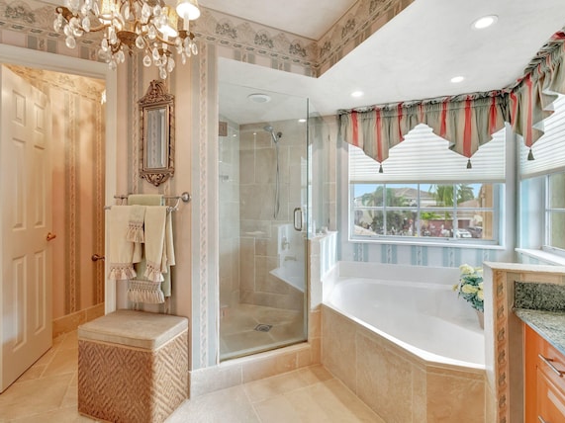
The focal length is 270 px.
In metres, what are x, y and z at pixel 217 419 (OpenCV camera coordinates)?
(-0.38, 1.20, 1.58)

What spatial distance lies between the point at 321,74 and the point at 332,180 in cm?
118

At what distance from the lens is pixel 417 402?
4.62 ft

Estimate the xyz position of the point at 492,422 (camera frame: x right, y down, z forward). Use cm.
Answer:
(94, 95, 122)

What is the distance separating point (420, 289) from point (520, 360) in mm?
1436

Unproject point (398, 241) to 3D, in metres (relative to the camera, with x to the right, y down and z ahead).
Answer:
(1.20, 0.31, 2.81)

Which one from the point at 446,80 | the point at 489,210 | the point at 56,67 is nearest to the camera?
the point at 56,67

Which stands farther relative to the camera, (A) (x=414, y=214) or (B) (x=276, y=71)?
(A) (x=414, y=214)

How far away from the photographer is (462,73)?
80.7 inches

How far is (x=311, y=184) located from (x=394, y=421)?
1.80m

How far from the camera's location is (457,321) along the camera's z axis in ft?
7.38

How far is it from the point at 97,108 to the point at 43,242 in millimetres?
1406

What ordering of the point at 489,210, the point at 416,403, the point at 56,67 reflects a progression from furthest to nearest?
the point at 489,210 → the point at 56,67 → the point at 416,403

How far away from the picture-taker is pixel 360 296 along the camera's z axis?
2.63 metres

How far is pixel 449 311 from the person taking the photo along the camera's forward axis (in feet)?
7.90

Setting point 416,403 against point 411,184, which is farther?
point 411,184

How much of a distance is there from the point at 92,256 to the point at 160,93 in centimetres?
186

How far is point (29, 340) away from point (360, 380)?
2365 millimetres

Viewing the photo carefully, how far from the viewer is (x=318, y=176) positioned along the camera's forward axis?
276 centimetres

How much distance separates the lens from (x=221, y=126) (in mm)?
2031

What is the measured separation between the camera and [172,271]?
180 centimetres

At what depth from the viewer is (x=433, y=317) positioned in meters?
2.32

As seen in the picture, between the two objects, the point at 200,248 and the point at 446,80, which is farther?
the point at 446,80
